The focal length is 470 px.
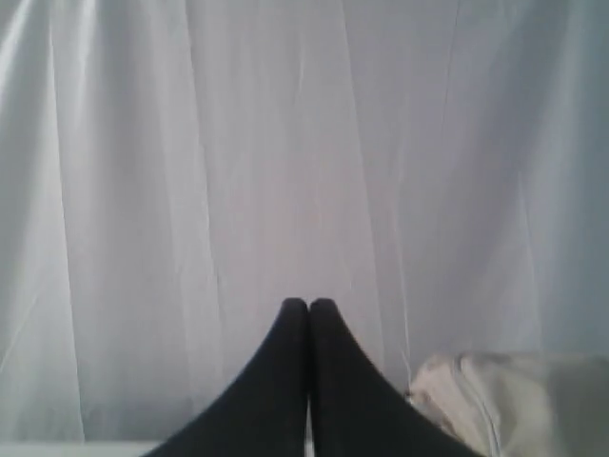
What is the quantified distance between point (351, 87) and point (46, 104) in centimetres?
44.7

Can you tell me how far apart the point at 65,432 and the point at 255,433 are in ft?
2.688

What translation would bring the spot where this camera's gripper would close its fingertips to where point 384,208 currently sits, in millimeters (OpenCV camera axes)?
(114, -30, 542)

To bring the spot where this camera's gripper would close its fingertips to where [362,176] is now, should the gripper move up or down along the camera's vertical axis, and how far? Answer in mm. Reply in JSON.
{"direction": "up", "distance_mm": 75}

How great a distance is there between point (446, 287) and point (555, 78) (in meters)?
0.312

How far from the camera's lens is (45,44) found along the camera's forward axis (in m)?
0.680

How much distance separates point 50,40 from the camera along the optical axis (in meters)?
0.678

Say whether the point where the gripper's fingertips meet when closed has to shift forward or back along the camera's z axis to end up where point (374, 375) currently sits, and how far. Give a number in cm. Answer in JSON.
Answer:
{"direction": "back", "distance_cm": 3.9}

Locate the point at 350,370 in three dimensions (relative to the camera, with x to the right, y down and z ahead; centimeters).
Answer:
(0.8, 2.9, 8.2)

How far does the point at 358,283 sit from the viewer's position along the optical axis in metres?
0.673

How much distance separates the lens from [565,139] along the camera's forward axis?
0.619 metres

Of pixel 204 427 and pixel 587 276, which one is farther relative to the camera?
pixel 587 276

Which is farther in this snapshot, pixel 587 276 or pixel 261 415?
pixel 587 276

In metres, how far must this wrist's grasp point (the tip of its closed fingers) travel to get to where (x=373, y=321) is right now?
0.578

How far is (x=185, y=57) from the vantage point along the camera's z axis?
2.215ft

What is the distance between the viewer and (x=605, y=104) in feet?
1.942

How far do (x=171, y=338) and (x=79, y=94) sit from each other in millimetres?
381

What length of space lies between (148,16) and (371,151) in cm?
37.1

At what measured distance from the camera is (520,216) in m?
0.645

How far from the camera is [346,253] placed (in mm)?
672

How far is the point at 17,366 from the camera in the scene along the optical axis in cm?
72.7

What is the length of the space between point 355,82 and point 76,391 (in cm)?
62.2

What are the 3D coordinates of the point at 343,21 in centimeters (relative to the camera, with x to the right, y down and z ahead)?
(5.7, -25.8, 65.3)

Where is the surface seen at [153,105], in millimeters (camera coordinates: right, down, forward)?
(-218, -149, 686)

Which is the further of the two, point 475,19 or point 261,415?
point 475,19
